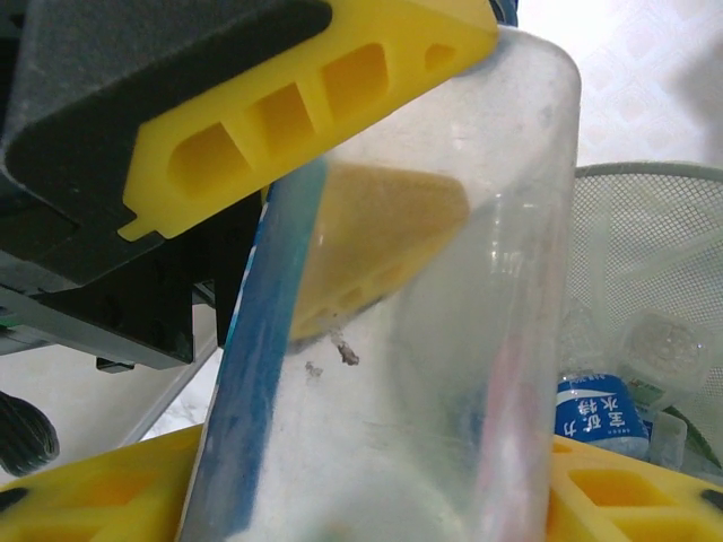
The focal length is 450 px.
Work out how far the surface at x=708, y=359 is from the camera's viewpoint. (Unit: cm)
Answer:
34.8 cm
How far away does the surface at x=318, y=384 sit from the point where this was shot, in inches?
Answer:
2.5 in
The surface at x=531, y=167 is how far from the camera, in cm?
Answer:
7.2 cm
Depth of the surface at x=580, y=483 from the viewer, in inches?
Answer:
2.8 in
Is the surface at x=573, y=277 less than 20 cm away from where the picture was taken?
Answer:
no
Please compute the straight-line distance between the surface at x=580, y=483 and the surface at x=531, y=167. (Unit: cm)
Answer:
5.1 cm
